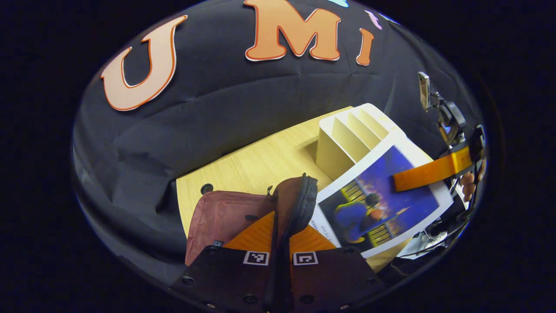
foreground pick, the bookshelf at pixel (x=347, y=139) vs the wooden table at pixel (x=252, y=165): the bookshelf
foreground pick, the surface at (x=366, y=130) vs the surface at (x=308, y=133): the surface at (x=366, y=130)
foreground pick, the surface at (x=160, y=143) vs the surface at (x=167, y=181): the surface at (x=160, y=143)
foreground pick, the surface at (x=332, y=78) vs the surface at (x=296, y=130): the surface at (x=332, y=78)
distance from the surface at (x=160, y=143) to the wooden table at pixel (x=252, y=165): 366 millimetres
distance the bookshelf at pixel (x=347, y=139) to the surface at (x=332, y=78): 332 millimetres
